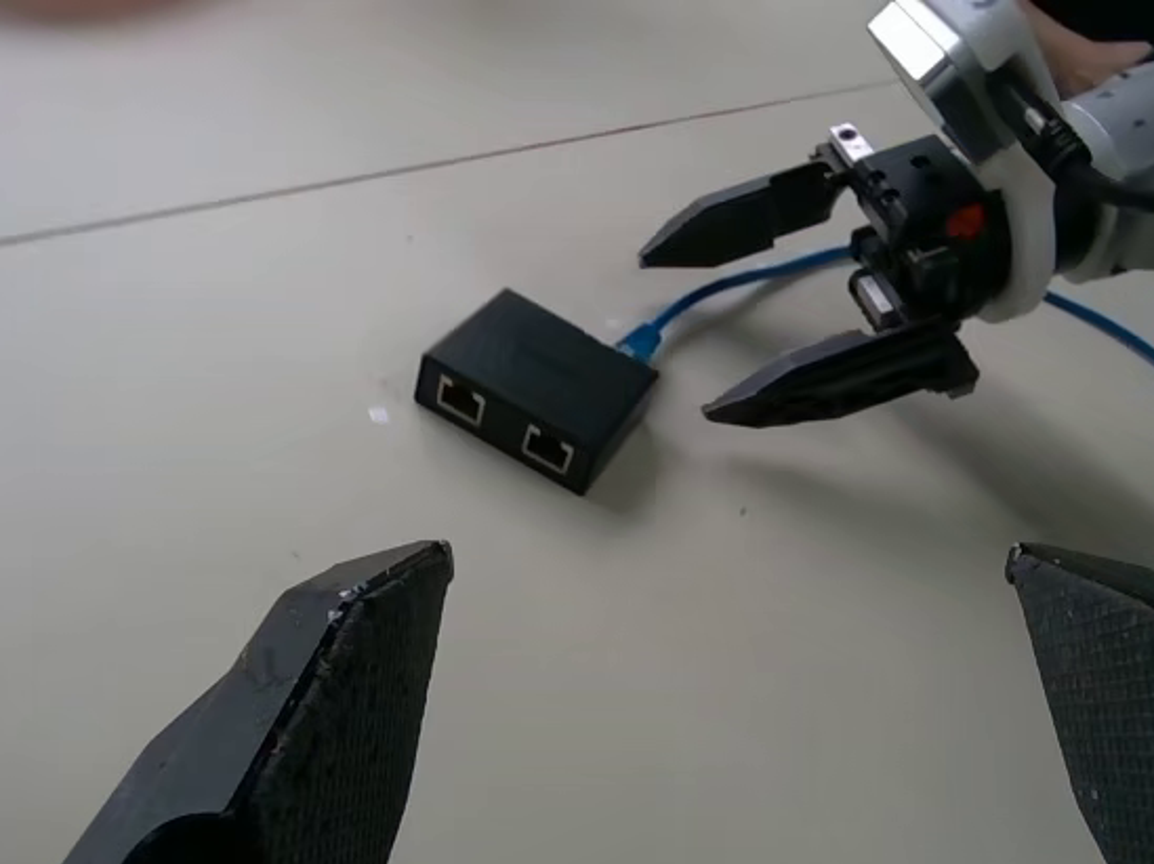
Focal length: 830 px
**Question:** How far should the jaws open to grab the box at column 537, row 389?
**Answer:** 5.5 centimetres

**Question:** What depth does the camera see the box at column 537, row 389 at?
**Answer:** 22.3 centimetres

